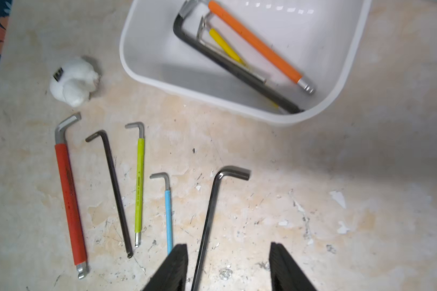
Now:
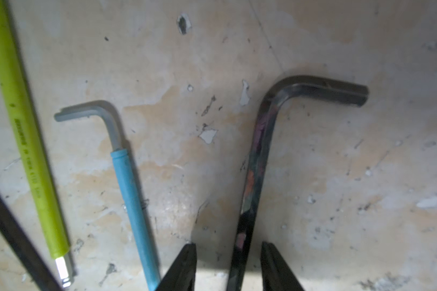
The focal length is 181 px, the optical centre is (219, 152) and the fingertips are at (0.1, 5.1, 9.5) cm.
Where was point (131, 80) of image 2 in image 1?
[175, 166]
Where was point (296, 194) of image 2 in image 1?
[229, 214]
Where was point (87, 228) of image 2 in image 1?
[149, 222]
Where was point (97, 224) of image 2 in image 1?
[153, 220]
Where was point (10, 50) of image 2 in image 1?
[142, 155]
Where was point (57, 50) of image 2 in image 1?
[155, 155]
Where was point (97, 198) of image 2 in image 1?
[156, 209]
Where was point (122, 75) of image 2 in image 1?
[173, 164]
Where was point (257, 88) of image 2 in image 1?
[215, 171]
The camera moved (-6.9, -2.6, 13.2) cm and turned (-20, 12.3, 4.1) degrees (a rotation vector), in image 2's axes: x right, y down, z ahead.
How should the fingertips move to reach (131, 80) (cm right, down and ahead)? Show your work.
In image 1: (175, 166)
Lens distortion: small, but non-square pixels can throw off triangulation
Depth ≈ 8.0 cm
Right of the camera ≈ -3.9 cm
Down from the camera ≈ -2.9 cm
From the fingertips = (right, down, depth) - fingertips = (-3.9, -2.9, 8.0) - (0.1, 5.1, 9.5) = (-4.0, -8.0, -1.5) cm
Between the fingers? no
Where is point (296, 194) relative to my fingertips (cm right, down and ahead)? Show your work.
In image 1: (229, 214)
Lens distortion: small
Without the rotation = (229, 214) rotated by (20, -12.3, -4.1) degrees = (192, 149)
Parallax in x = 192 - 296 = -104 px
Pixels from centre = 192 - 219 = -27 px
Depth = (focal length × move right - pixels from centre × move ahead) / parallax = (181 × (-6.9) - (-27) × 13.2) / (-104) = (-1248.9 - (-356.4)) / (-104) = -892.5 / (-104) = 8.6 cm
Right of the camera = (x - centre x) × depth / focal length = (296 - 219) × 8.6 / 181 = 3.7 cm
Down from the camera = (y - centre y) × depth / focal length = (194 - 152) × 8.6 / 181 = 2.0 cm
From the fingertips = (right, down, depth) - fingertips = (3.7, 2.0, 8.6) - (0.1, 5.1, 9.5) = (3.6, -3.1, -0.9) cm
Between the fingers? no
